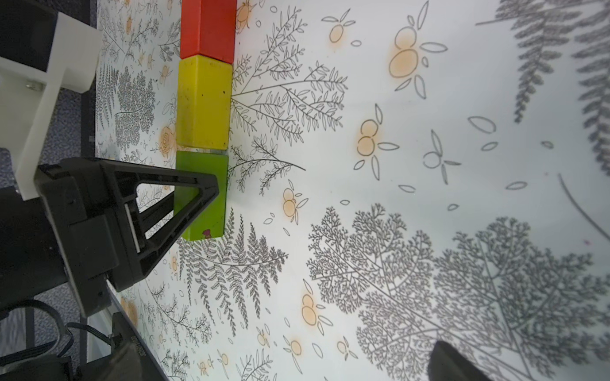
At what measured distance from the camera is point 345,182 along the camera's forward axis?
0.16m

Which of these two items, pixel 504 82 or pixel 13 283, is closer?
pixel 504 82

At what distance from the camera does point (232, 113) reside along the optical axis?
0.727 ft

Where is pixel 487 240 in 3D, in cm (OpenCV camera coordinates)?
(6.7, 1.7, 11.7)

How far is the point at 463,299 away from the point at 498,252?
22mm

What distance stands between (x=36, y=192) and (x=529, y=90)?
21.1 centimetres

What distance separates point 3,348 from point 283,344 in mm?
636

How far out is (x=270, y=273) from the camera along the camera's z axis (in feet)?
0.65

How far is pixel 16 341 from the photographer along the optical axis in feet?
1.66

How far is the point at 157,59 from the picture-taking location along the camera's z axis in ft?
1.02

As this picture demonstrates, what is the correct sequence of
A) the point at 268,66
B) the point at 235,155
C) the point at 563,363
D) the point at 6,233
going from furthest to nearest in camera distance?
the point at 235,155, the point at 268,66, the point at 6,233, the point at 563,363

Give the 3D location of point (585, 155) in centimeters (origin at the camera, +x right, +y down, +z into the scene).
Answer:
(8.6, -1.0, 9.9)

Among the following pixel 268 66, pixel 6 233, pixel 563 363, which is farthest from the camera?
pixel 268 66

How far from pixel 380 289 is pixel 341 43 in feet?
0.38

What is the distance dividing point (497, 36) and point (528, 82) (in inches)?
0.75

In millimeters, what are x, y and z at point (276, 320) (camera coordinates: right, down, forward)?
(-19, 80, 196)

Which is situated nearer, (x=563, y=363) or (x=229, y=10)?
(x=563, y=363)

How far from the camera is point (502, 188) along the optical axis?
0.11m

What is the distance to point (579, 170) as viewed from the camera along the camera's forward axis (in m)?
0.10

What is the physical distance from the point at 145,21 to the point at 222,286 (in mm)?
301

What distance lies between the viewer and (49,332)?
0.54m

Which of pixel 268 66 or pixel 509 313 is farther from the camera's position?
pixel 268 66

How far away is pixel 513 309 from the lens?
112 millimetres
